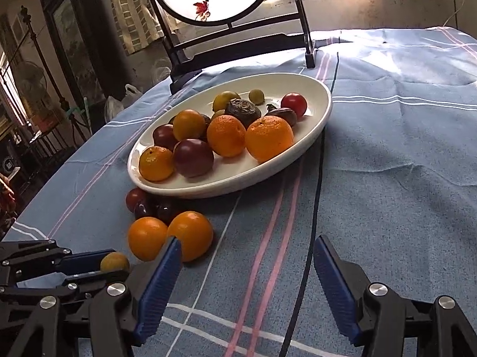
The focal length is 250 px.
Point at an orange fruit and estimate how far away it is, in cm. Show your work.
Pixel: (268, 136)
Edge pixels: (247, 148), (289, 125)
Size in the image = sqrt((289 - 247)^2 + (148 - 125)^2) = 48 px
True size ≈ 4.5 cm
Distance from the camera = focal length * true size / size in the image = 250 * 4.5 / 48 = 23.4 cm
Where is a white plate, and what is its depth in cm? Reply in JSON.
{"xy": [225, 180], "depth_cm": 19.5}
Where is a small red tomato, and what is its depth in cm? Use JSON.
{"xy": [293, 101], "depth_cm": 27.8}
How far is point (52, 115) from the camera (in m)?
1.981
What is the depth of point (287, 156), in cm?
20.0
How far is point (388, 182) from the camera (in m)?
0.185
